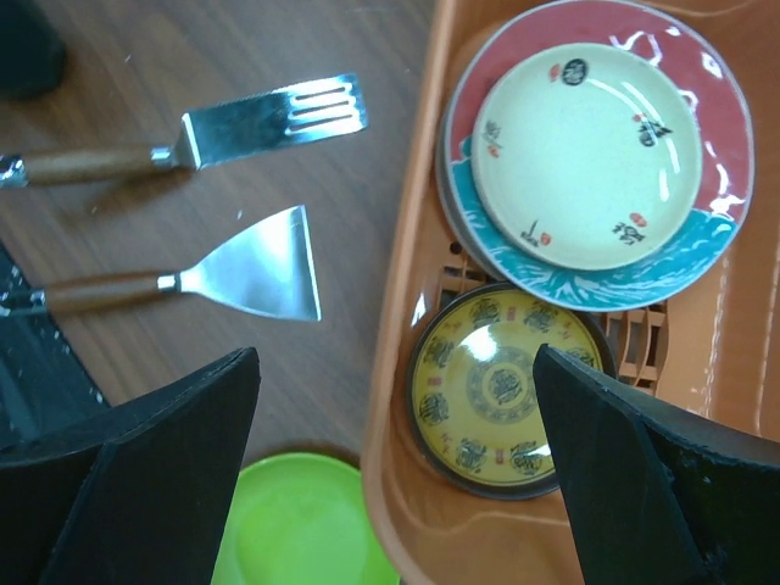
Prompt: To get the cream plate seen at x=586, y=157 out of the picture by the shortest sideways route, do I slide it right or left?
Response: right

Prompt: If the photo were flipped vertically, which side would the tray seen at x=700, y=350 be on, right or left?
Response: right

